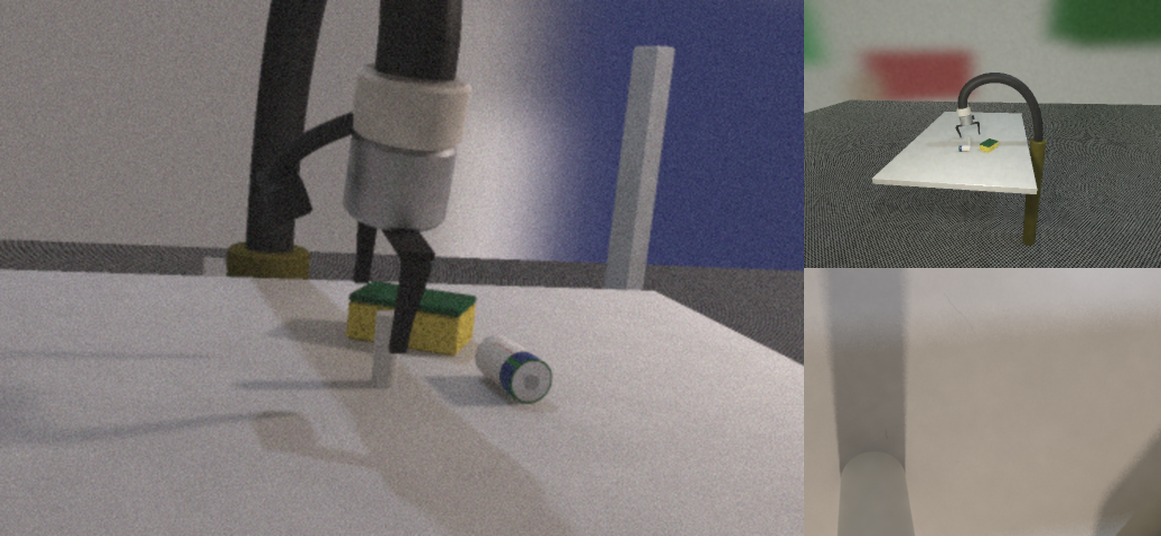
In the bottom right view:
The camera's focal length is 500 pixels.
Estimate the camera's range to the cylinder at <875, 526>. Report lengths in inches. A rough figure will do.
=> 4 inches.
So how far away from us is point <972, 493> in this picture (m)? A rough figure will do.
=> 0.15 metres.
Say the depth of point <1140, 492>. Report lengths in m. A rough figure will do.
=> 0.16 metres.
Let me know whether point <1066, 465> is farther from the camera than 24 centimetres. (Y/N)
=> N.
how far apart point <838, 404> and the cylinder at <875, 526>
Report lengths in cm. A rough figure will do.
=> 4 centimetres.
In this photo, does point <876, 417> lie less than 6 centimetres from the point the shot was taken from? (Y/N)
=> N.
